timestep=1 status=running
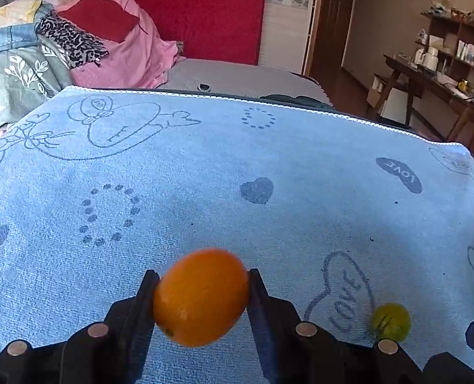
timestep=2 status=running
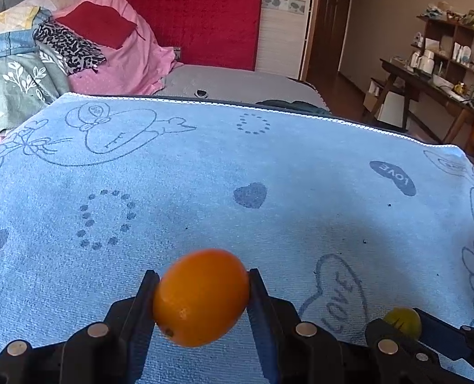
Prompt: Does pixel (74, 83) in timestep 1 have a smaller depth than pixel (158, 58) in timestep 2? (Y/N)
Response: Y

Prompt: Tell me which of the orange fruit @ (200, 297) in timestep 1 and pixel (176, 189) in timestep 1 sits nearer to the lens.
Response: The orange fruit @ (200, 297) in timestep 1

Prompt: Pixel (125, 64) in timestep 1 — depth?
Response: 1185 mm

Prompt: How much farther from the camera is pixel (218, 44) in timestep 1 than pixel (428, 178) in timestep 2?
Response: 2275 mm

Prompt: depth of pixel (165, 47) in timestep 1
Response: 1756 mm

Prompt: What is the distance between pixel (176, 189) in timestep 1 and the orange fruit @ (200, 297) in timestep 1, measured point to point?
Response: 152 mm

